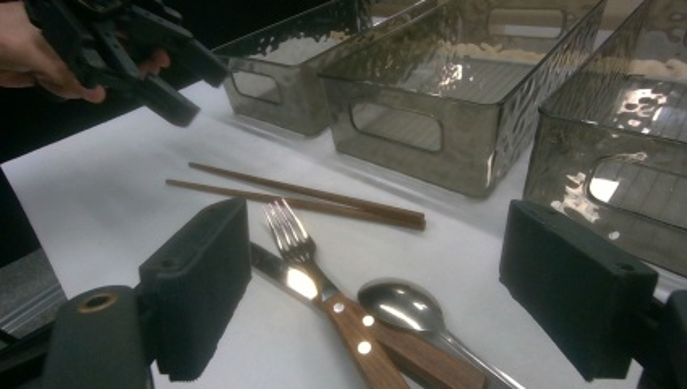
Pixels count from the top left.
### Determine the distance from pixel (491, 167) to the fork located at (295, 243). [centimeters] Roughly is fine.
15 centimeters

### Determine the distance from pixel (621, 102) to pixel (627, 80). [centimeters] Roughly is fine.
5 centimeters

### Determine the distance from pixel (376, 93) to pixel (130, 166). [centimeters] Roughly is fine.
29 centimeters

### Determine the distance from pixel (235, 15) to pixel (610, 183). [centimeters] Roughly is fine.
79 centimeters

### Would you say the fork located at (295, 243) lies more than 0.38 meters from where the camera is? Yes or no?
no

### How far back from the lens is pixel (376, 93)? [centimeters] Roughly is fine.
26 centimeters

